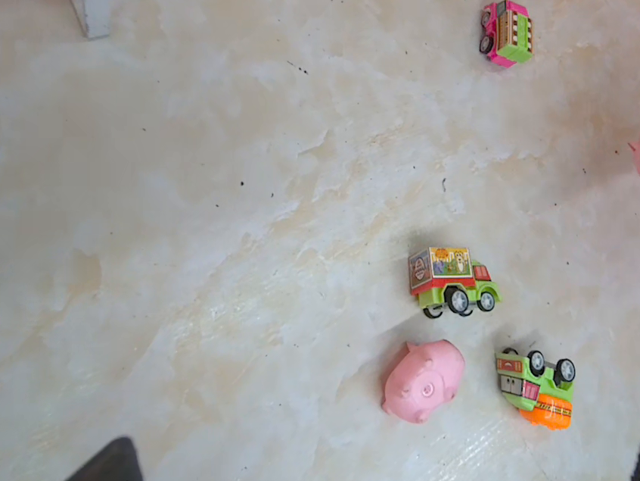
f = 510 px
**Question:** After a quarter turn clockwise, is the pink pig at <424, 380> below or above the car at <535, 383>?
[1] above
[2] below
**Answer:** 1

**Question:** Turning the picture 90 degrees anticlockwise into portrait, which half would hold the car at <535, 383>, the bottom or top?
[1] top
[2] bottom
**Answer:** 1

